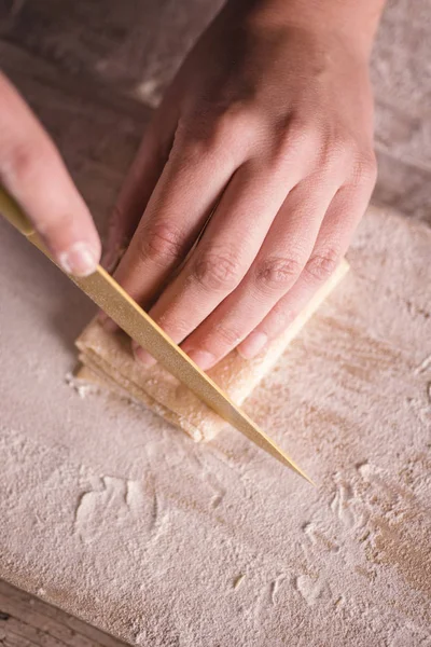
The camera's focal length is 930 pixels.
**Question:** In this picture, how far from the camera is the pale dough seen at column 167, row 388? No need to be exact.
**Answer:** Somewhere near 14 inches.

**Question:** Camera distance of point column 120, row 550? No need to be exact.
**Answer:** That's 13 inches.

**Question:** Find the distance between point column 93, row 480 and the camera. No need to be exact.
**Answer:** Roughly 14 inches.

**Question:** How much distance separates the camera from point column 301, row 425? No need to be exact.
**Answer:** I'd say 14 inches.

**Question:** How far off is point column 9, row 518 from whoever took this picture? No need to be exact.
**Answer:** Depth: 13 inches.

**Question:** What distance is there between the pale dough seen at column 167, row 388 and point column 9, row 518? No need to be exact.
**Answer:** It comes to 3 inches.

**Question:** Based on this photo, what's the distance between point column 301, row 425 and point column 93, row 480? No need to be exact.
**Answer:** Looks like 3 inches.

